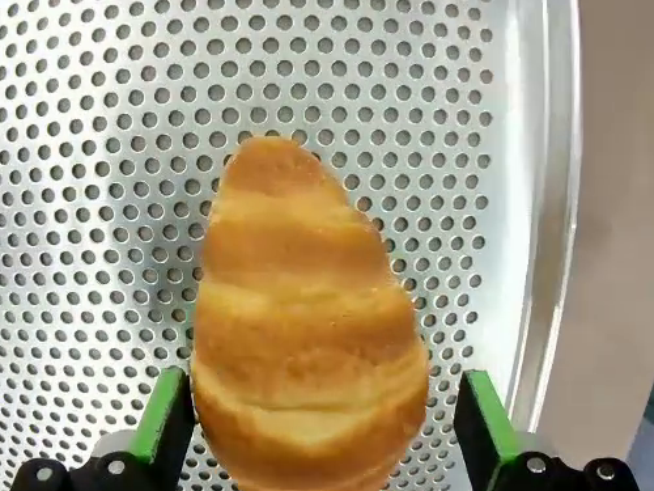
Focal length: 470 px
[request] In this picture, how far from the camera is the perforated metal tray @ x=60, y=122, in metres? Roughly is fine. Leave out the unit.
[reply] 0.13
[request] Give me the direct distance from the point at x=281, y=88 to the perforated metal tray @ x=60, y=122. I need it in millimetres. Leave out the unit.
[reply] 70
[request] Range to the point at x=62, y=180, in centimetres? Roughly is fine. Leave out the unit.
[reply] 13
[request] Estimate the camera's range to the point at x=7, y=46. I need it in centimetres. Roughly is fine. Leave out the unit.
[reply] 12
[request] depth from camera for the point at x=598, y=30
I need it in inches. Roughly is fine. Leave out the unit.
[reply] 6
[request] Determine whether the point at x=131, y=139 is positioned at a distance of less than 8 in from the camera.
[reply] Yep
